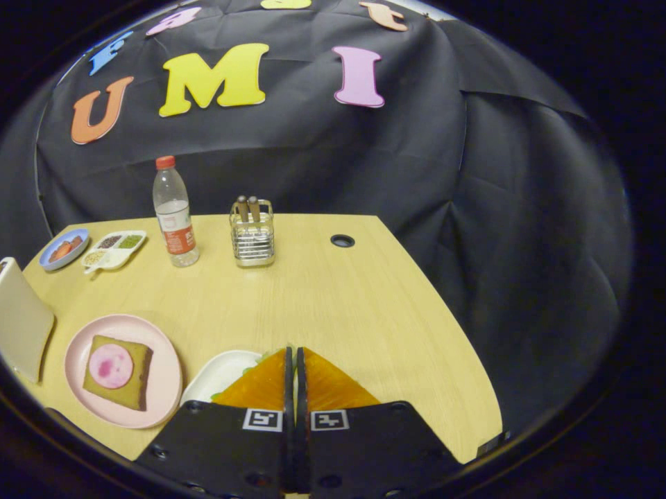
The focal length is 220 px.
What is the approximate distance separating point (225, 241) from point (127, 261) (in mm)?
249

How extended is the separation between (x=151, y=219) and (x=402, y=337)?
2.440 ft

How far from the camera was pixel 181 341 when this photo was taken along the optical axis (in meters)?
0.229

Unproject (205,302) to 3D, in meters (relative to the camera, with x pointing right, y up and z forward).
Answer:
(-0.200, -0.097, 0.305)

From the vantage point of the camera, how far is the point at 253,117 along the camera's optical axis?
20.94 inches

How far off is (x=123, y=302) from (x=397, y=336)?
0.465 meters

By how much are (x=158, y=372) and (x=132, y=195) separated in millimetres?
729

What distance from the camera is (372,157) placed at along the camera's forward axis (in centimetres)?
69.0

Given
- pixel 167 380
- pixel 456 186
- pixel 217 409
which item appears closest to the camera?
pixel 217 409

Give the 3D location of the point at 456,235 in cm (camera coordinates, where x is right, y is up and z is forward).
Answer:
(47.6, 6.1, 75.8)

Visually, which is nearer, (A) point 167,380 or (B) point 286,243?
(A) point 167,380

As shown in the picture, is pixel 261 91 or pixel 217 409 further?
pixel 261 91

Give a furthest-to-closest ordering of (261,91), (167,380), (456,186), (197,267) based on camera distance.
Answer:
(456,186) → (261,91) → (197,267) → (167,380)

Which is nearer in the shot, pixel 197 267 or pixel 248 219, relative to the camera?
pixel 248 219

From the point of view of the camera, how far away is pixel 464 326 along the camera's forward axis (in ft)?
2.336

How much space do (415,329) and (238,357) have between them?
26.1 centimetres

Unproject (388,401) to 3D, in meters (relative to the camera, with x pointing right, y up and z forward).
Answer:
(0.076, -0.208, 0.201)

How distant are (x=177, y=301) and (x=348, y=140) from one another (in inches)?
27.18

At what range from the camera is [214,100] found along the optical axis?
45.6cm

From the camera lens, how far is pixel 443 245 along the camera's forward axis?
0.828 meters

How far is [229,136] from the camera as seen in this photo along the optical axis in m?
0.548

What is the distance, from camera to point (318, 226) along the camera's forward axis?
22.79 inches

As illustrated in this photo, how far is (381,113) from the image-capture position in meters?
0.594
